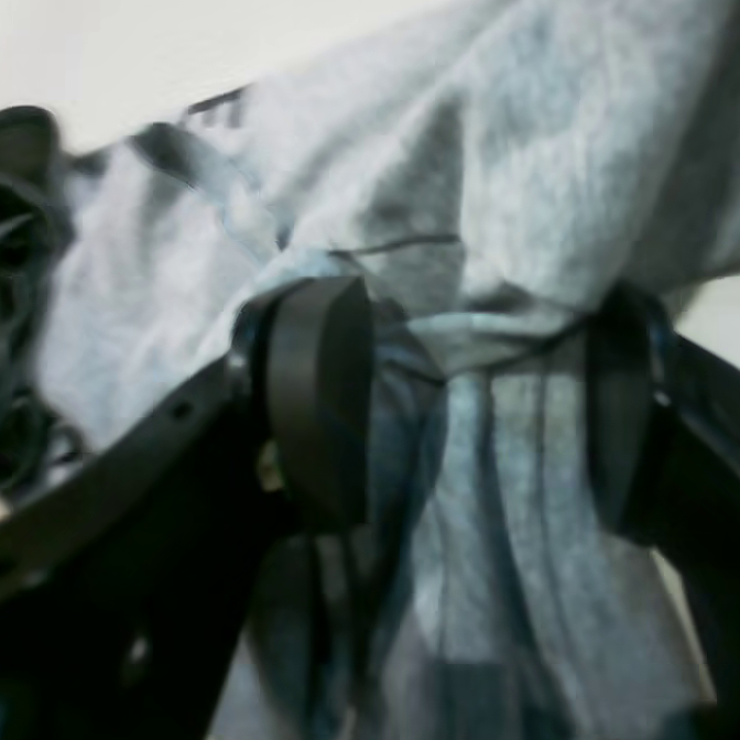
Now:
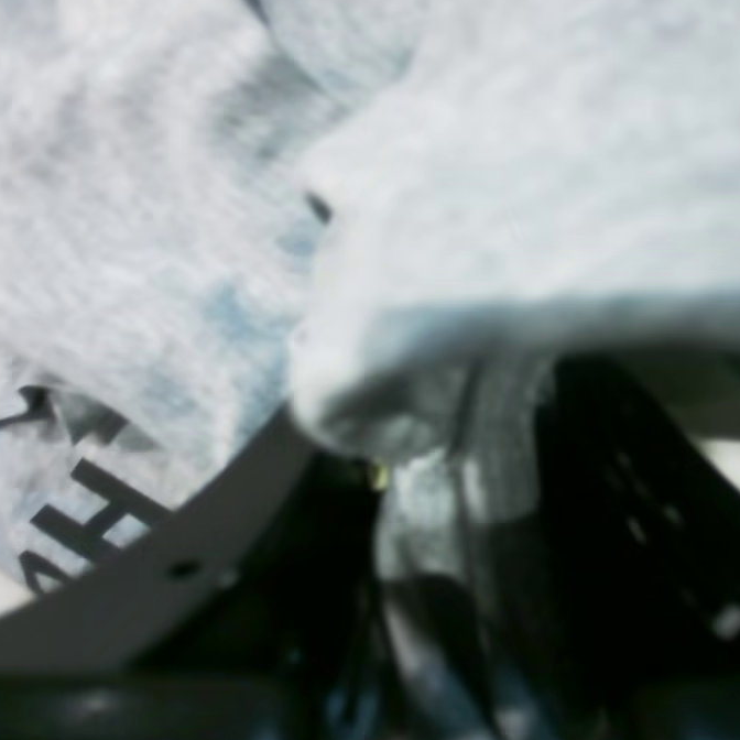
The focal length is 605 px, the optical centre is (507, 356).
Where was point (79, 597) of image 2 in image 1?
on the gripper
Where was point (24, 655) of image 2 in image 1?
on the gripper
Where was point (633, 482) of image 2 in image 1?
on the gripper
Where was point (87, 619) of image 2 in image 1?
on the gripper
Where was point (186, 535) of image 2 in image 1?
on the gripper
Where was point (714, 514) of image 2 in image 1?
on the gripper
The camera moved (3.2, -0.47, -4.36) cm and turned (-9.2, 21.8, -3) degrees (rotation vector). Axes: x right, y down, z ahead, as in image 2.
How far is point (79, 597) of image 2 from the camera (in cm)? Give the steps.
Same point in image 1: it moves with the camera, so can't triangulate
Depth by eye ≈ 5.2 cm
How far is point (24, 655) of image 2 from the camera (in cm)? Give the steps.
Same point in image 1: it moves with the camera, so can't triangulate
Depth by eye ≈ 4.5 cm
